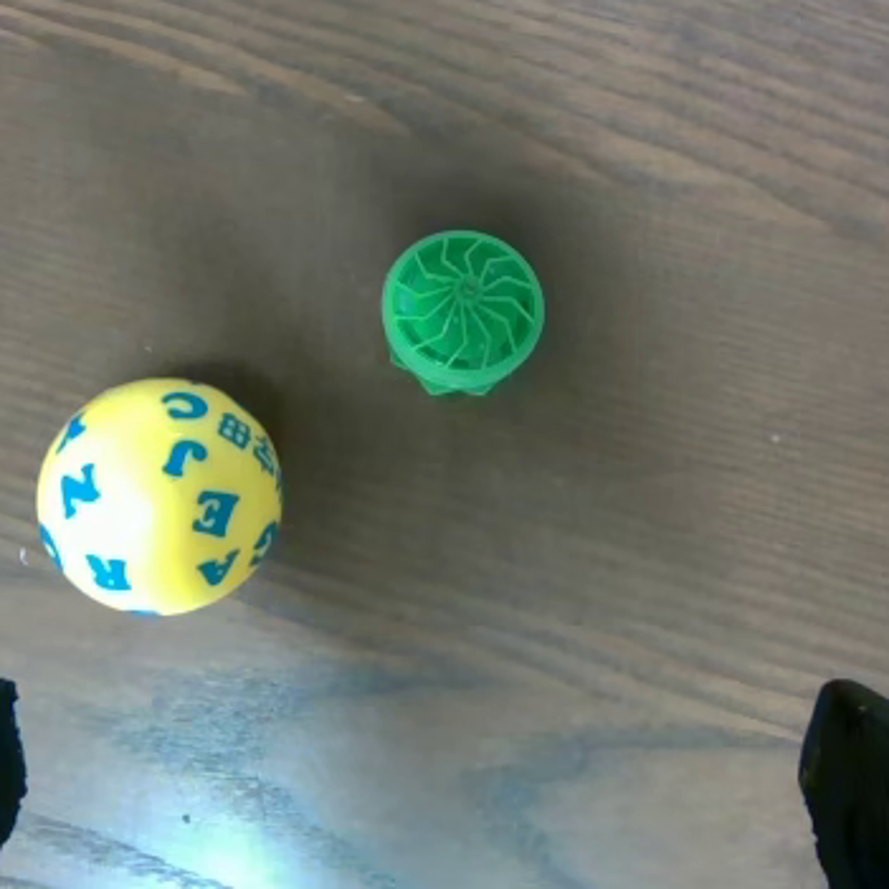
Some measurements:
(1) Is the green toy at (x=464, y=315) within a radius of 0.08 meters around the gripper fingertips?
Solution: No.
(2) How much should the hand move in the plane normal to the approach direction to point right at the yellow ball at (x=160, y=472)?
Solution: 0.059 meters to the left / 0.026 meters down.
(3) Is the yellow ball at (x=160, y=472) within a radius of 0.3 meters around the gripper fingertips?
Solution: Yes.
